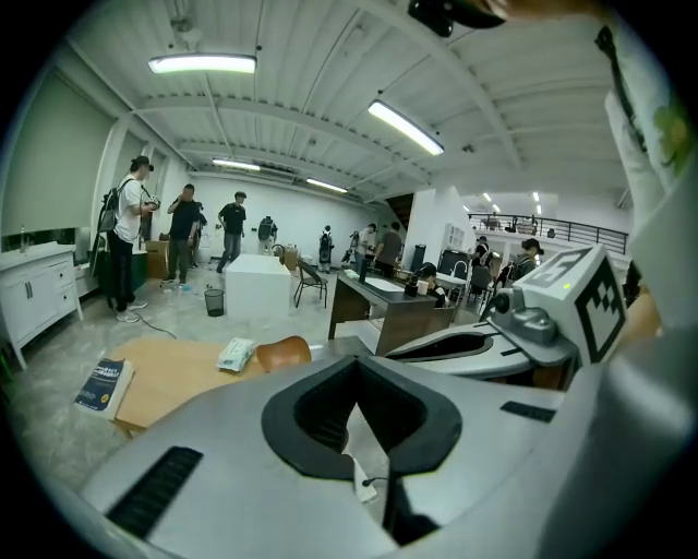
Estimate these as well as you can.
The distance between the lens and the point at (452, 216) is 157.5 inches.
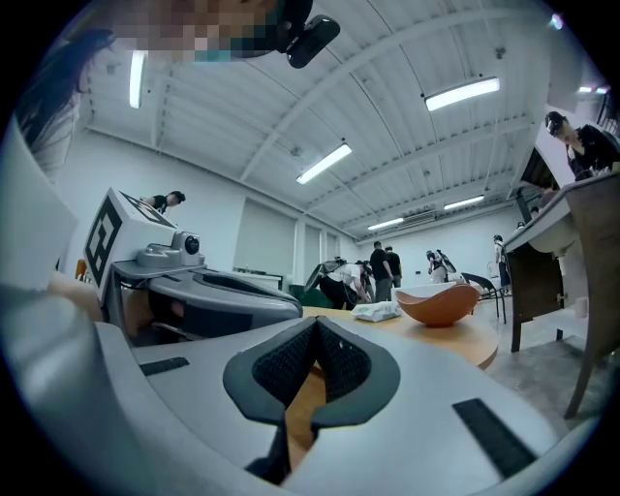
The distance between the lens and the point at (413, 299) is 15.5 inches.
